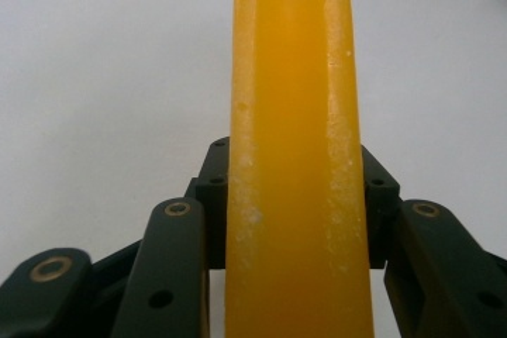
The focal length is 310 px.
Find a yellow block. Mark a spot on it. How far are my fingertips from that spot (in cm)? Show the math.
Where the fingertips would meet: at (278, 155), depth ≈ 10.8 cm
Yellow block: at (296, 264), depth ≈ 6.9 cm
Forward = object depth - fingertip depth = 6.9 - 10.8 = -3.9 cm
Right of the fingertips ≈ 0.2 cm
Down from the fingertips ≈ 2.6 cm
Total distance = sqrt(forward^2 + right^2 + down^2) = sqrt((-3.9)^2 + 0.2^2 + 2.6^2) = 4.7 cm
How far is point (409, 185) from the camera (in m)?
0.180
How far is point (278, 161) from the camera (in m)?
0.076
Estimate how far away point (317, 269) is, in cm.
6.9
